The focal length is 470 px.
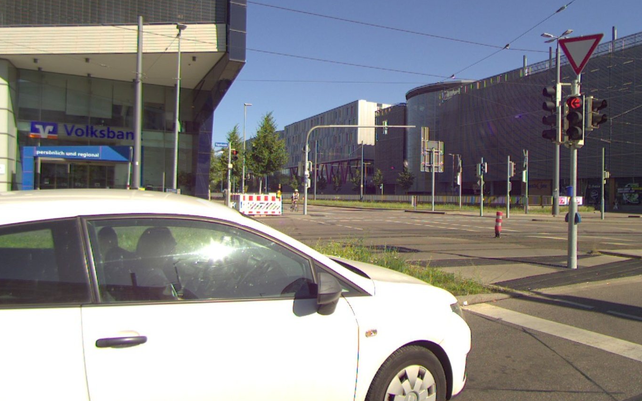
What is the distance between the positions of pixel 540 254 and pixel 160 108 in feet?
111

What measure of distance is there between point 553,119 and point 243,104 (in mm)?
34619

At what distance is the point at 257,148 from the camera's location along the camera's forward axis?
35994 millimetres

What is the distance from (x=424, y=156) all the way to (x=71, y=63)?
23.8m

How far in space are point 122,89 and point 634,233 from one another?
102ft

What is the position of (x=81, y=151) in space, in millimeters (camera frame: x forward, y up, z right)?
(29238, 2913, -14486)

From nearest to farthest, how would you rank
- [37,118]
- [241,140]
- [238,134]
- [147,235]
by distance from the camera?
[147,235] < [37,118] < [241,140] < [238,134]

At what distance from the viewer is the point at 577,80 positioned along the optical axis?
8768 mm

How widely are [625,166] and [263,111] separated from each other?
52.7 m

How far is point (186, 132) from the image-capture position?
112 ft

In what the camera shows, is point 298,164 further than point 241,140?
No

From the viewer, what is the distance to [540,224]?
19.3 metres

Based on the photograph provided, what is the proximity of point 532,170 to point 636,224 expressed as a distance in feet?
196

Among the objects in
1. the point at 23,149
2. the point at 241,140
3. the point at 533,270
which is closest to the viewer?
the point at 533,270

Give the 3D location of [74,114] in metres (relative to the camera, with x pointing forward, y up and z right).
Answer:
(30.97, 5.36, -15.84)

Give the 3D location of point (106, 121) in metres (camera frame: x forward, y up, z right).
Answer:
(35.83, 5.72, -15.95)

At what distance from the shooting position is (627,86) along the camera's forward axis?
202 ft

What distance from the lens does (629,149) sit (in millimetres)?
61057

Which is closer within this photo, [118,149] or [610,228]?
[610,228]

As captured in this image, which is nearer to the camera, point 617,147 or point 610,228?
point 610,228

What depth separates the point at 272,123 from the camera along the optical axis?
36834 mm

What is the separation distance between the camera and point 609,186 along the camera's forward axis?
64281 millimetres

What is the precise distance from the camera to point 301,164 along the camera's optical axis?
2808 cm
